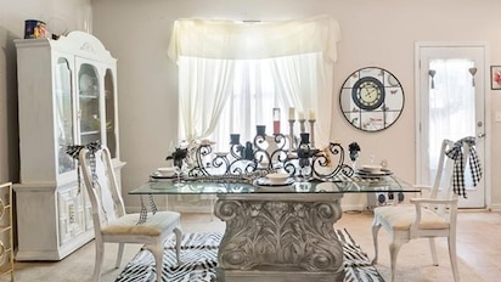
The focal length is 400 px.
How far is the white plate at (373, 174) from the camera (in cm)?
283.3
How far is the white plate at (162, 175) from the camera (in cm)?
286.1
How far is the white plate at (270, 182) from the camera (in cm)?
257.6
